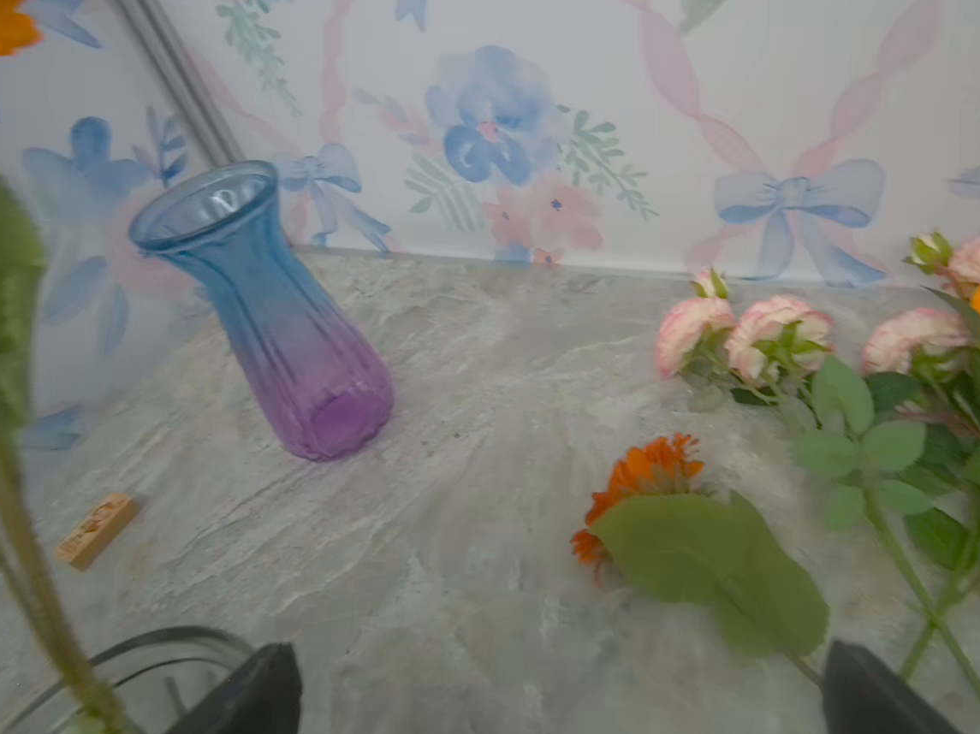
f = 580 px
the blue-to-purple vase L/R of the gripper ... Left.
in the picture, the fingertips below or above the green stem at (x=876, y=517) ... Below.
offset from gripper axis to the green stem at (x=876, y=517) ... 0.207 metres right; 0.183 metres down.
